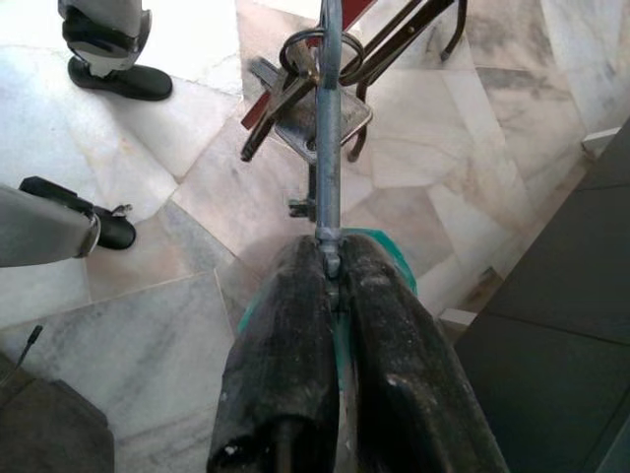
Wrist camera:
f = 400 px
Pixel (87, 453) and pixel (363, 196) differ in depth, and the closer of them is pixel (87, 453).
Pixel (363, 196) and pixel (86, 41) are 64.1 centimetres apart.
For pixel (533, 25) versus pixel (334, 183), closer to the camera is pixel (334, 183).
When pixel (367, 265) and pixel (86, 41) are compared by distance to the camera, the closer is pixel (367, 265).
The camera depth at pixel (190, 164) is 83.0 centimetres.
